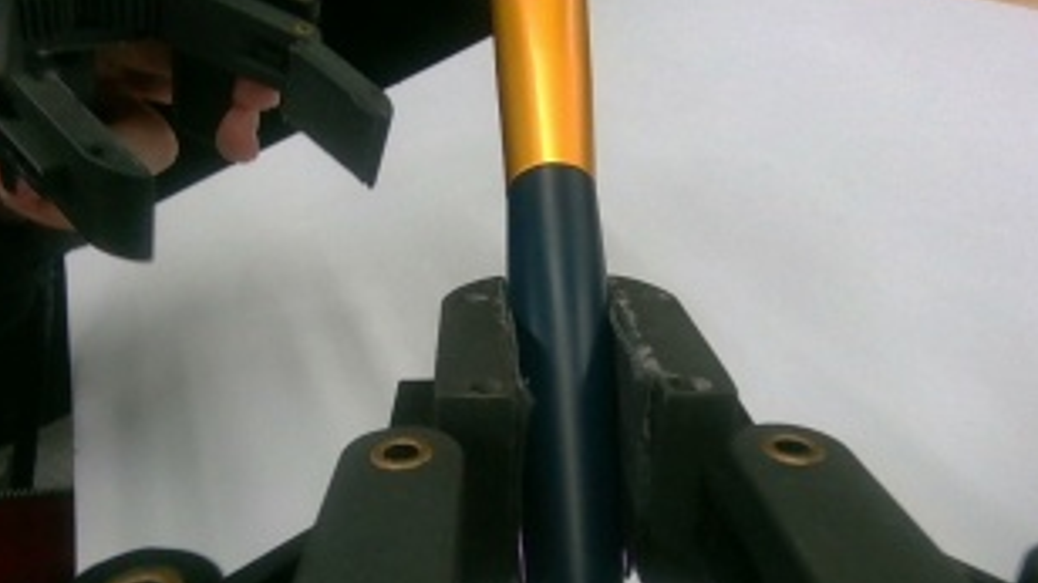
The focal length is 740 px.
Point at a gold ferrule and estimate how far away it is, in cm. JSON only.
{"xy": [554, 1], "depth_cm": 11.8}
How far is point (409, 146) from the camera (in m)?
0.43
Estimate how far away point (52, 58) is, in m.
0.20
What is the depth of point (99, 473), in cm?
32.0
